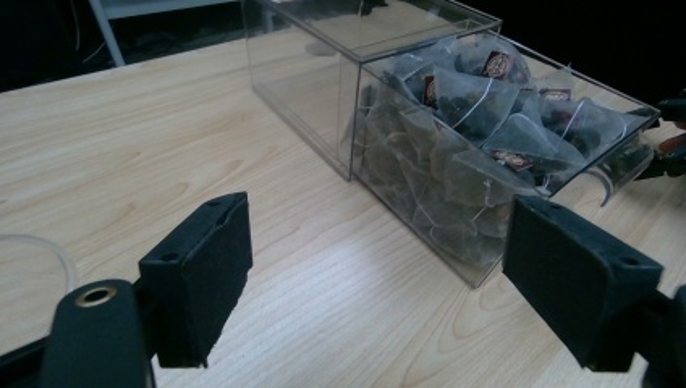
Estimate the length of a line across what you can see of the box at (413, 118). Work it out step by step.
True span ≈ 17.8 cm
Opposite edges: (360, 181), (498, 20)
Span in pixels = √((498 − 360)² + (181 − 20)²) = 212 px
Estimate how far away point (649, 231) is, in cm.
29.1
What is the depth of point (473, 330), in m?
0.221
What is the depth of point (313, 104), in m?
0.300
